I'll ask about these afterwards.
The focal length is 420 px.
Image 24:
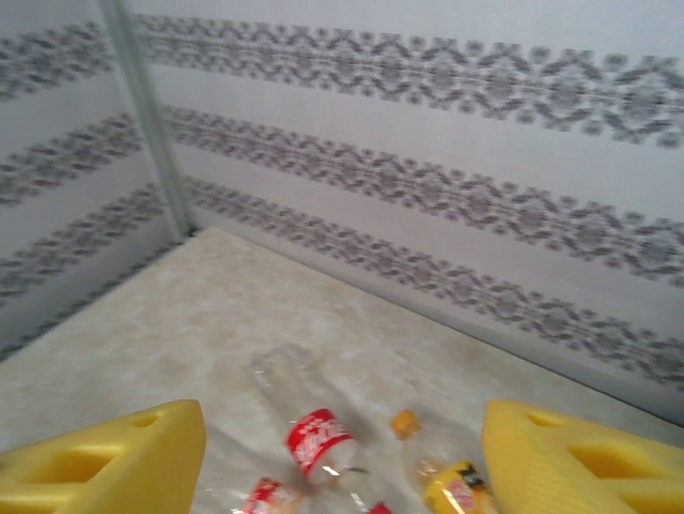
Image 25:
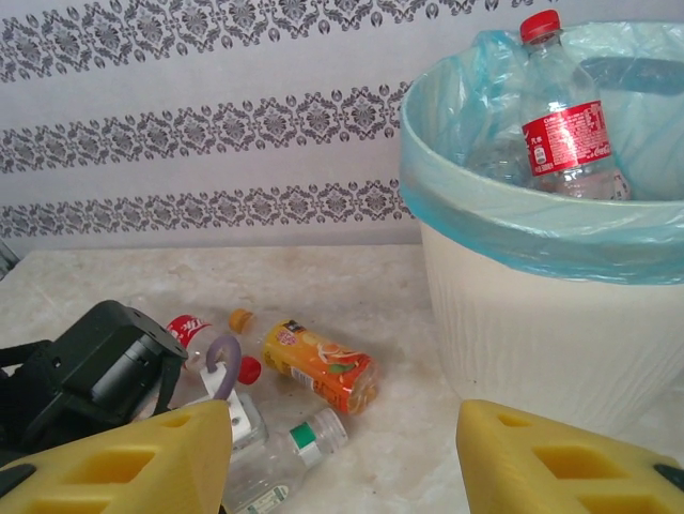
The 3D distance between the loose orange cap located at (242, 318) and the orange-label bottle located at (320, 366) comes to 5.7 in.
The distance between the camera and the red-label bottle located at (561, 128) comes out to 13.2 in.
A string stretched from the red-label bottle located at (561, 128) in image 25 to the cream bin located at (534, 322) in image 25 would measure 6.5 in.
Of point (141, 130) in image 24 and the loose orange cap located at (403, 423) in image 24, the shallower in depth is the loose orange cap located at (403, 423) in image 24.
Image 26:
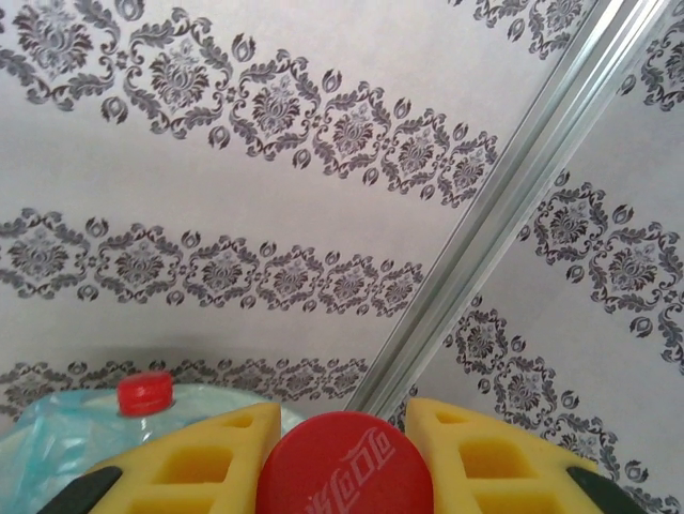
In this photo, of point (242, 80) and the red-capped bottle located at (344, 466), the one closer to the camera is the red-capped bottle located at (344, 466).
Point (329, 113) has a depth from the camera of 11.2 in.
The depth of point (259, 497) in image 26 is 2.5 in.
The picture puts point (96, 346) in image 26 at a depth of 12.9 in.
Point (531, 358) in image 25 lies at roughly 12.1 in from the camera.
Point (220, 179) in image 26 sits 11.2 in from the camera.
